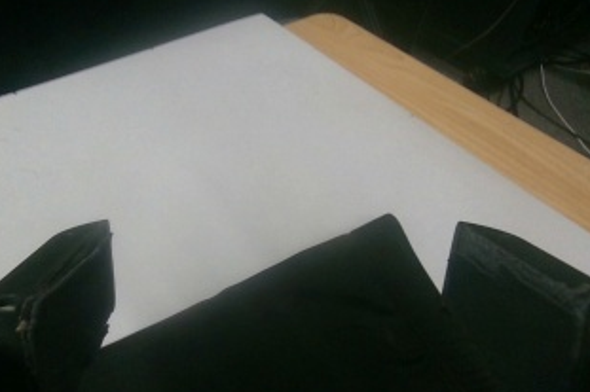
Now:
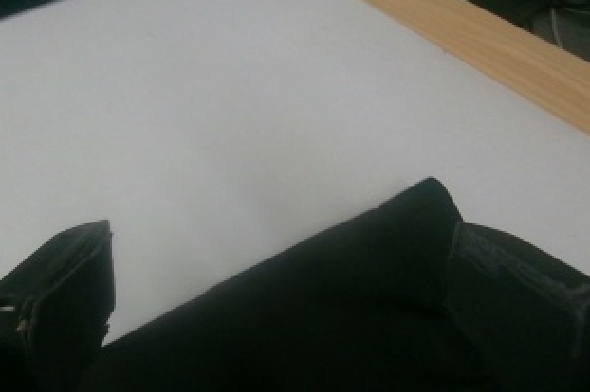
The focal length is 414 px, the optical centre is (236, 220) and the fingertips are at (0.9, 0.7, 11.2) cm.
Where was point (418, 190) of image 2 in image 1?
[379, 222]
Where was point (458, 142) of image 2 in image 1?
[415, 187]
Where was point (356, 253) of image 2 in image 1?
[330, 266]
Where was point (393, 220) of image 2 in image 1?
[362, 243]
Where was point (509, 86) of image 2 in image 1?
[465, 143]
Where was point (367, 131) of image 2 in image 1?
[343, 175]
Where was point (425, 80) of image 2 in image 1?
[394, 137]
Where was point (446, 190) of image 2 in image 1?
[399, 223]
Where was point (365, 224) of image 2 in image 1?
[340, 244]
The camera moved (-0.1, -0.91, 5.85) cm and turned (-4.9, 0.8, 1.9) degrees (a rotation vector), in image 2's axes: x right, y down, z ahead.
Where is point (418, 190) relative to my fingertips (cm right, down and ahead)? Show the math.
In image 1: (379, 222)
Lens distortion: small
With the camera's turn undone = (379, 222) rotated by (4.9, -0.8, -1.9) degrees = (372, 182)
Parallax in x = 372 − 418 = -46 px
Pixels from centre = 372 − 236 = 136 px
Depth = (focal length × move right − pixels from centre × move ahead) / parallax = (414 × (-0.1) − 136 × 5.85) / (-46) = (-41.4 − 795.6) / (-46) = -837 / (-46) = 18.2 cm
Right of the camera = (x − centre x) × depth / focal length = (418 − 236) × 18.2 / 414 = 8.0 cm
Down from the camera = (y − centre y) × depth / focal length = (190 − 220) × 18.2 / 414 = -1.3 cm
Offset = (right, down, depth) − fingertips = (8.0, -1.3, 18.2) − (0.9, 0.7, 11.2) = (7.1, -2.0, 7.0) cm
Would closing now pinch that exact spot? no
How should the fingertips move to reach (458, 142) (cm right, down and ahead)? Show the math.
In image 1: (415, 187)
Lens distortion: small
With the camera's turn undone = (415, 187) rotated by (4.9, -0.8, -1.9) degrees = (408, 145)
Parallax in x = 408 − 458 = -50 px
Pixels from centre = 408 − 236 = 172 px
Depth = (focal length × move right − pixels from centre × move ahead) / parallax = (414 × (-0.1) − 172 × 5.85) / (-50) = (-41.4 − 1006.2) / (-50) = -1047.6 / (-50) = 21.0 cm
Right of the camera = (x − centre x) × depth / focal length = (458 − 236) × 21.0 / 414 = 11.3 cm
Down from the camera = (y − centre y) × depth / focal length = (142 − 220) × 21.0 / 414 = -4.0 cm
Offset = (right, down, depth) − fingertips = (11.3, -4.0, 21.0) − (0.9, 0.7, 11.2) = (10.4, -4.7, 9.8) cm
Would closing now pinch that exact spot? no
